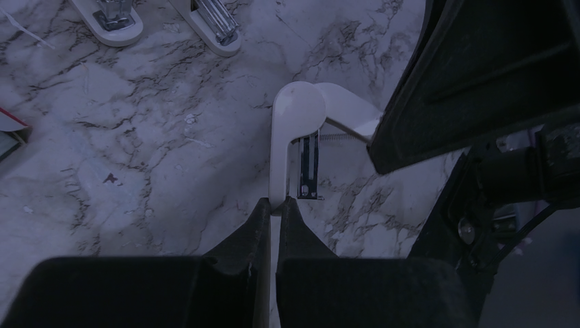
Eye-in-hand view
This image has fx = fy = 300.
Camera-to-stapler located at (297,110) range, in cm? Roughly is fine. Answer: The stapler located at (297,110) appears at a camera distance of 14 centimeters.
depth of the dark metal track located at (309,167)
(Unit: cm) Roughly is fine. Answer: The picture puts the dark metal track located at (309,167) at a depth of 15 centimeters.
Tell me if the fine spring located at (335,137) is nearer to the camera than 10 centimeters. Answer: No
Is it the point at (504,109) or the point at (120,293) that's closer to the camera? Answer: Of the point at (504,109) and the point at (120,293), the shallower in depth is the point at (120,293).
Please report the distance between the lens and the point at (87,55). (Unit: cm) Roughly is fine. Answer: The point at (87,55) has a depth from the camera of 18 centimeters.
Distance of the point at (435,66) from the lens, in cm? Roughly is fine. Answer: Seen from the camera, the point at (435,66) lies at a depth of 12 centimeters.
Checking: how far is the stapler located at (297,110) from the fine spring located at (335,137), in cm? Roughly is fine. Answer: The fine spring located at (335,137) lies at a distance from the stapler located at (297,110) of about 14 centimeters.
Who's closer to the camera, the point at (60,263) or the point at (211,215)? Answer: Measured from the camera, the closer of the point at (60,263) and the point at (211,215) is the point at (60,263).
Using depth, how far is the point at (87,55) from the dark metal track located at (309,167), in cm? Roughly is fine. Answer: Going straight from the point at (87,55) to the dark metal track located at (309,167) covers 15 centimeters.
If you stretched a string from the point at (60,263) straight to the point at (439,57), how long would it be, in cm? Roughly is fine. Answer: Measured point to point, the point at (60,263) and the point at (439,57) are 13 centimeters apart.
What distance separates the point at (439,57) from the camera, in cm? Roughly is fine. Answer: The z-distance from the camera to the point at (439,57) is 12 centimeters.
